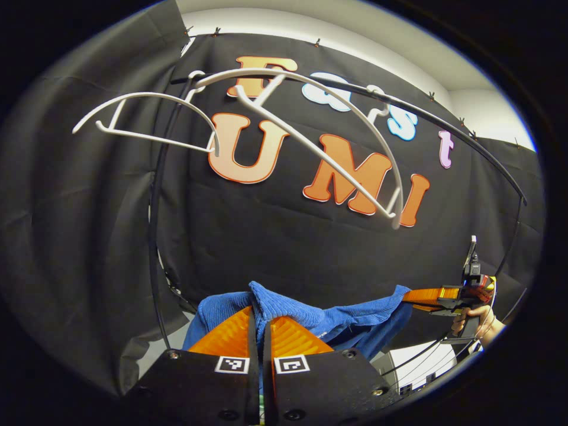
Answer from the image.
For this image, determine the depth of the surface at column 393, row 283.
A: 69.6 in
B: 142.6 in
C: 33.9 in
=> C
Say the depth of the surface at column 231, row 113.
A: 11.6 in
B: 24.9 in
=> B
From where this photo was taken, how far away is the surface at column 281, row 319?
A: 2.6 in
B: 4.4 in
=> B
